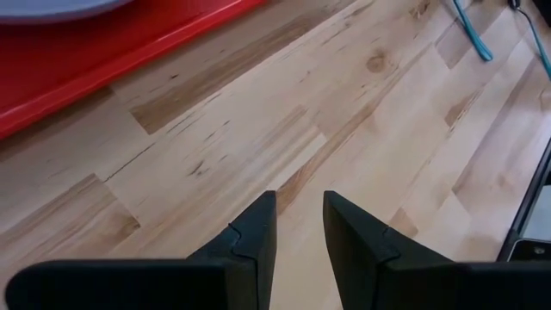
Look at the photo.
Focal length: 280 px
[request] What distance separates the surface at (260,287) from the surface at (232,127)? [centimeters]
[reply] 15.6 cm.
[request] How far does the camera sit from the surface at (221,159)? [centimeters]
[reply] 20.5 cm.
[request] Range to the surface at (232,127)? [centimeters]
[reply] 21.3 cm.
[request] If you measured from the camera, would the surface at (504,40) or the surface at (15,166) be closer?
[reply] The surface at (15,166).
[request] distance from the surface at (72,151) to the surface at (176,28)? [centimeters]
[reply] 10.3 cm.
